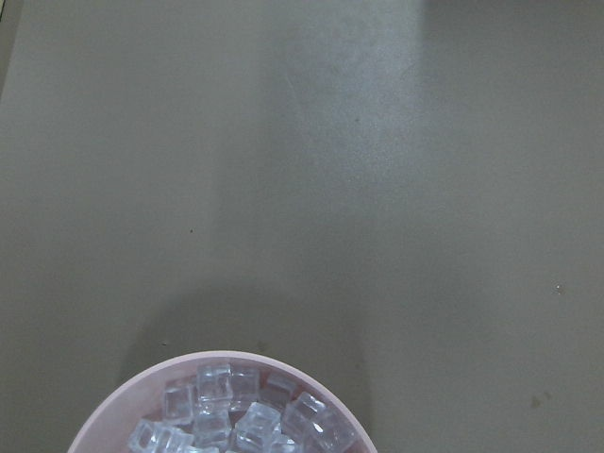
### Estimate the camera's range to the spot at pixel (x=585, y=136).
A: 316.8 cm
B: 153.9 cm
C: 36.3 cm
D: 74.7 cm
C

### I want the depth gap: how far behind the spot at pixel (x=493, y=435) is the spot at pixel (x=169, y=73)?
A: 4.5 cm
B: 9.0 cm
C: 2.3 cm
B

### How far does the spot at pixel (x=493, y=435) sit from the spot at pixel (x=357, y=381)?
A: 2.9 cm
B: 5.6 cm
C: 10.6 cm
C

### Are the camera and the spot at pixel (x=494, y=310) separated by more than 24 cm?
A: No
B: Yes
B

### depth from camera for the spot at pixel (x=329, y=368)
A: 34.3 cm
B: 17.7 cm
A

